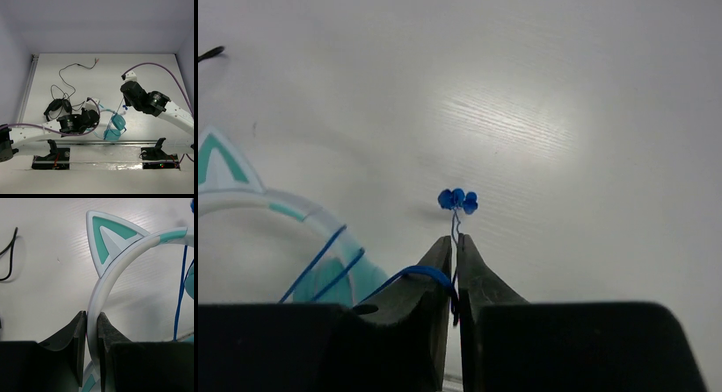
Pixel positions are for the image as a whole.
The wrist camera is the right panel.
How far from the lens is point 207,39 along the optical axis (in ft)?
1.133

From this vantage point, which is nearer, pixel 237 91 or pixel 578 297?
pixel 237 91

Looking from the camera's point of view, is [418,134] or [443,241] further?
[418,134]

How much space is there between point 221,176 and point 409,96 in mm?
204

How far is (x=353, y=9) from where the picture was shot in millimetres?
362

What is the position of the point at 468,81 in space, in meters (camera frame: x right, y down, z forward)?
(0.009, -0.124, 0.377)

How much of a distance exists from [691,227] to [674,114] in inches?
5.43

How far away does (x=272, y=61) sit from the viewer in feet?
1.158

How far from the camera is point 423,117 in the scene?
372mm

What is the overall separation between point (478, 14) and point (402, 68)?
10.2 cm

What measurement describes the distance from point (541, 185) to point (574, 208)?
47mm

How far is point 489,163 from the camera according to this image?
0.380 metres

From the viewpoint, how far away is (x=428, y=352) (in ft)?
0.201

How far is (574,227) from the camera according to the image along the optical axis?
0.393 m

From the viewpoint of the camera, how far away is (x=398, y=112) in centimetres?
36.9

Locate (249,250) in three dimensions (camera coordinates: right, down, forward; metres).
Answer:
(-0.213, 0.055, 0.353)

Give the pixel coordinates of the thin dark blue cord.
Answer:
(422, 270)
